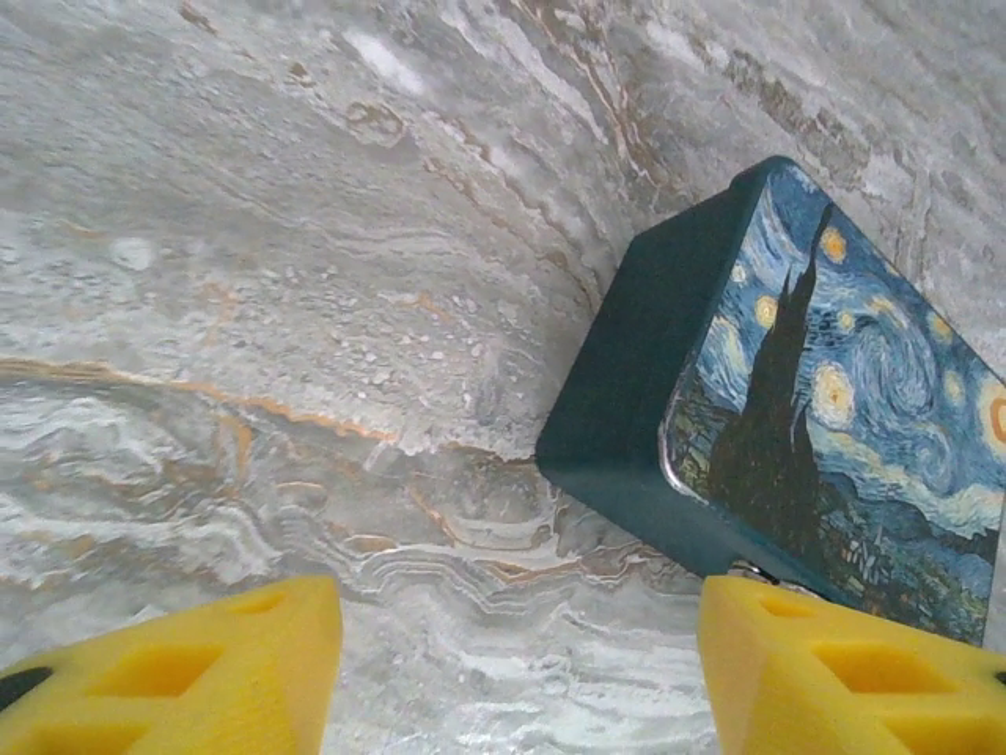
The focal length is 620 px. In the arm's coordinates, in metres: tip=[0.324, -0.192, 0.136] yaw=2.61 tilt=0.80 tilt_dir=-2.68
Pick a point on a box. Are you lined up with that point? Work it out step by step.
Box: pixel (771, 405)
Spot straight below the gripper: (335, 553)
Gap right in the picture ≈ 0.116 m
Gap up in the picture ≈ 0.046 m
Picture right, in the arm's axes = (cos(yaw), sin(yaw)) = (cos(2.61), sin(2.61)) = (-0.862, 0.507)
Picture up, in the arm's axes = (-sin(yaw), cos(yaw)) = (-0.507, -0.862)
Move = gap right × picture right + gap up × picture up = 0.116 × (-0.862, 0.507) + 0.046 × (-0.507, -0.862) = (-0.123, 0.019) m
Goal = tip + move = (0.324, -0.192) + (-0.123, 0.019) = (0.201, -0.173) m
Distance to move = √((-0.123)² + 0.019²) = 0.124 m
Lined up (within 0.02 m)? 0.124 ≥ 0.02, so no
